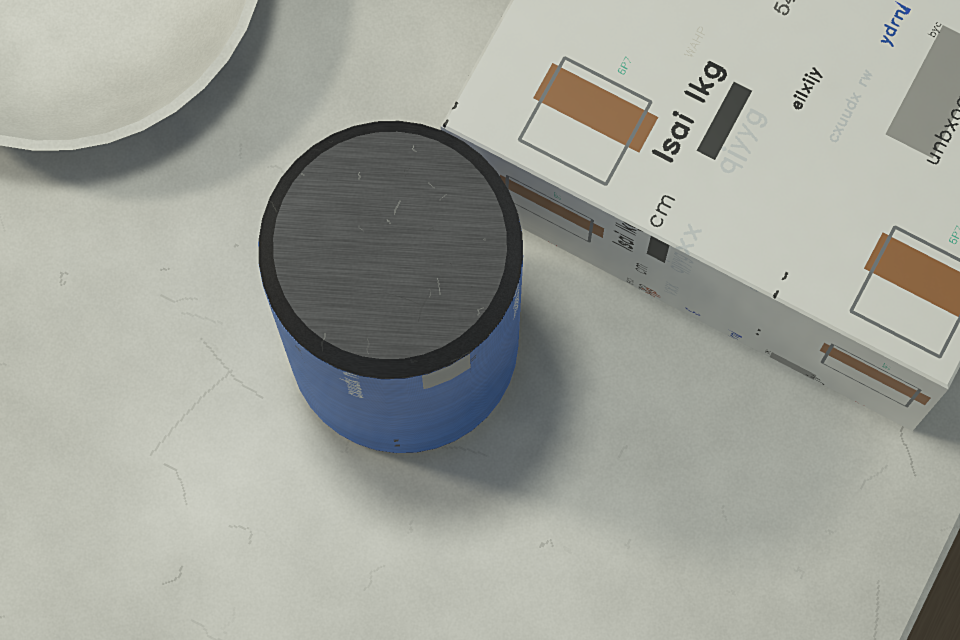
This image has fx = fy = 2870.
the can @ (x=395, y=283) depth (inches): 27.8
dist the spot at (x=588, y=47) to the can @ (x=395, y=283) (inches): 4.2
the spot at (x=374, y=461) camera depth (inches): 32.3
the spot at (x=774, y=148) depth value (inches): 30.4
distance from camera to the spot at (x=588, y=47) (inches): 30.6
